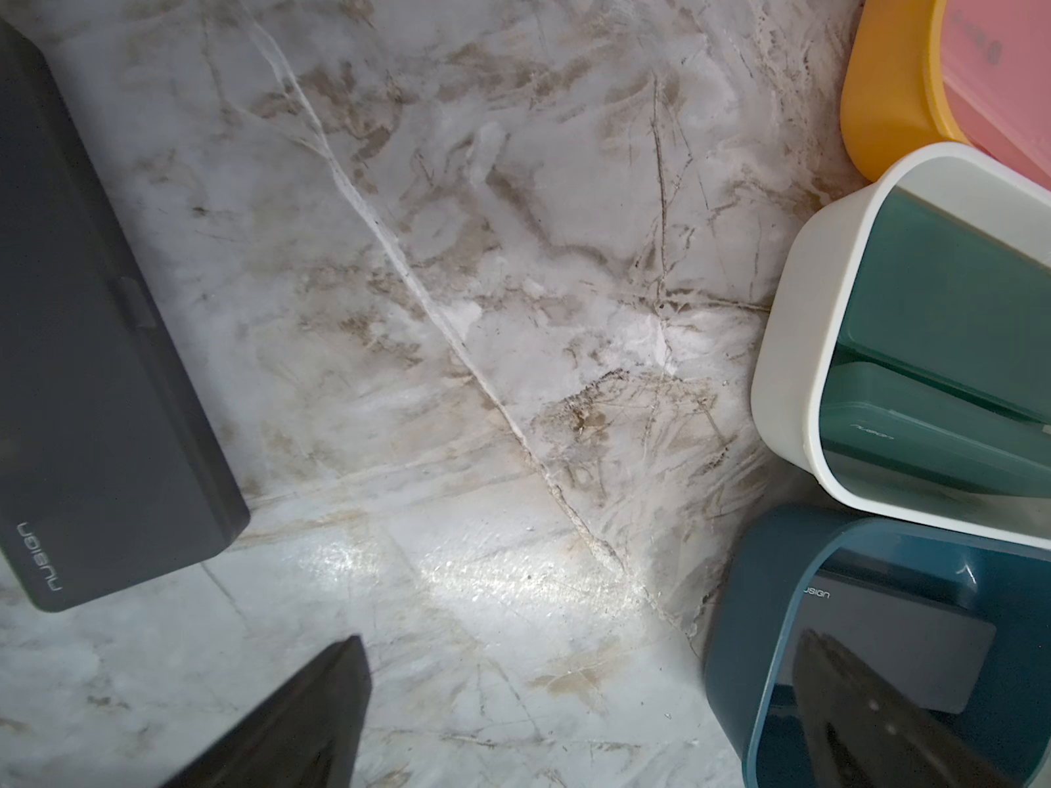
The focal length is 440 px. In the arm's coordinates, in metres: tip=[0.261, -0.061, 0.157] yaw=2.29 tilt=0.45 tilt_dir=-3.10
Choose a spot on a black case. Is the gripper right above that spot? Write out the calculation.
Black case: pixel (91, 461)
Going straight down, the gripper lands at: (501, 477)
Offset right in the picture ~ -0.153 m
Offset up in the picture ~ 0.025 m
Picture right, in the arm's axes = (cos(yaw), sin(yaw)) = (cos(2.29), sin(2.29)) = (-0.659, 0.752)
Picture up, in the arm's axes = (-sin(yaw), cos(yaw)) = (-0.752, -0.659)
Move = offset right * picture right + offset up * picture up = -0.153 * (-0.659, 0.752) + 0.025 * (-0.752, -0.659) = (0.082, -0.132) m
New position = tip + move = (0.261, -0.061) + (0.082, -0.132) = (0.343, -0.193) m
Distance to move = sqrt(0.082**2 + (-0.132)**2) = 0.155 m
Lined up (within 0.02 m)? 0.155 >= 0.02, so no
